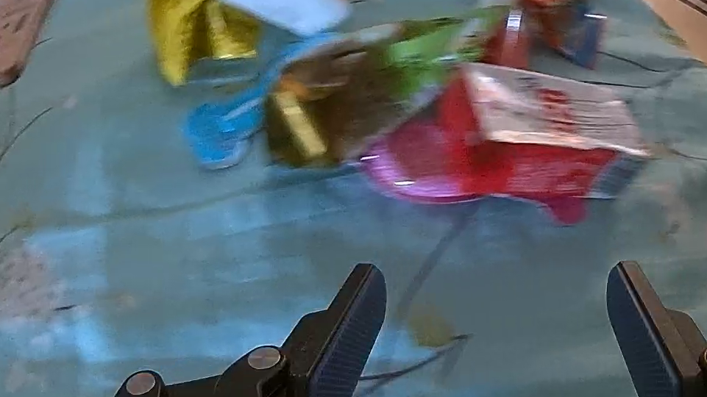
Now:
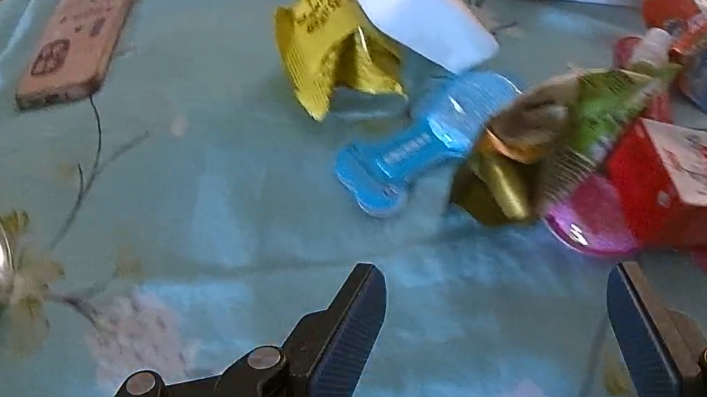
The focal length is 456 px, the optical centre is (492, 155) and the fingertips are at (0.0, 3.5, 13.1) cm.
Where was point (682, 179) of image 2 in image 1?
[499, 118]
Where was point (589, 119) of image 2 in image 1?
[400, 63]
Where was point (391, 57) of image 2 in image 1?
[245, 26]
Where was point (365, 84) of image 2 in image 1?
[218, 51]
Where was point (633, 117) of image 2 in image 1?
[461, 61]
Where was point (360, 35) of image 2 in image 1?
[214, 7]
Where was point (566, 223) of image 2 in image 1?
[383, 169]
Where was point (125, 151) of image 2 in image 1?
[29, 126]
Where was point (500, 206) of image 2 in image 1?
[297, 149]
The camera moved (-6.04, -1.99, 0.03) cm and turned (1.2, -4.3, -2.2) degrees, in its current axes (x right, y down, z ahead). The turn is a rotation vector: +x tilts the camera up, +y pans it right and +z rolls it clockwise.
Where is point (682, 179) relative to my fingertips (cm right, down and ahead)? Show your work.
Same point in image 1: (499, 118)
Lens distortion: too large to triangulate
Estimated depth ≈ 17.0 cm
Right of the camera ≈ 7.6 cm
Down from the camera ≈ 1.0 cm
Offset = (right, down, depth) - fingertips = (7.6, 1.0, 17.0) - (0.0, 3.5, 13.1) = (7.6, -2.5, 3.9) cm
Between the fingers? no
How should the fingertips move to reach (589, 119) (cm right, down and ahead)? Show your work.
Same point in image 1: (400, 63)
Lens distortion: small
Without the rotation = (400, 63) rotated by (-1.2, 4.3, 2.2) degrees = (439, 71)
Shift in x = 439 - 589 = -150 px
Pixels from centre = 439 - 492 = -53 px
Depth = (focal length × move right - pixels from centre × move ahead) / shift = (456 × (-6.04) - (-53) × 0.03) / (-150) = (-2754.24 - (-1.59)) / (-150) = -2752.65 / (-150) = 18.4 cm
Right of the camera = (x - centre x) × depth / focal length = (589 - 492) × 18.4 / 456 = 3.9 cm
Down from the camera = (y - centre y) × depth / focal length = (119 - 155) × 18.4 / 456 = -1.5 cm
Offset = (right, down, depth) - fingertips = (3.9, -1.5, 18.4) - (0.0, 3.5, 13.1) = (3.9, -5.0, 5.3) cm
Between the fingers? no
